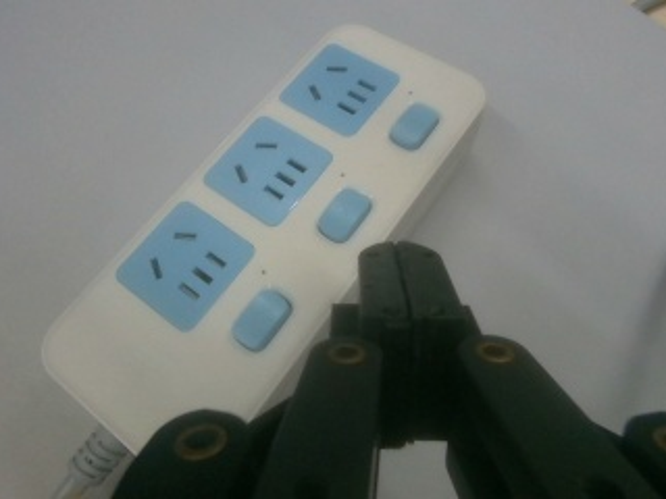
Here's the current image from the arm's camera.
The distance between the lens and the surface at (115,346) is 0.14m.
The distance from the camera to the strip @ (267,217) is 0.15m.
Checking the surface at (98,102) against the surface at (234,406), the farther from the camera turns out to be the surface at (98,102).
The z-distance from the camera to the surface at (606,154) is 0.19m.
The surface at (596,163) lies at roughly 0.19m from the camera.
